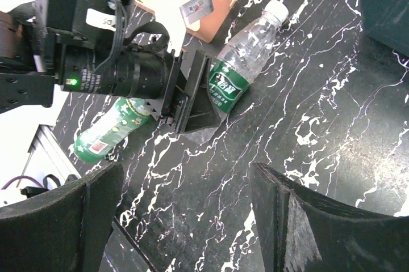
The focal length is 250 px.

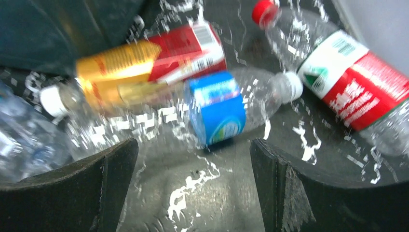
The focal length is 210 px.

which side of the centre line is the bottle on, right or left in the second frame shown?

right

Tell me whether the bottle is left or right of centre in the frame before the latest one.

left

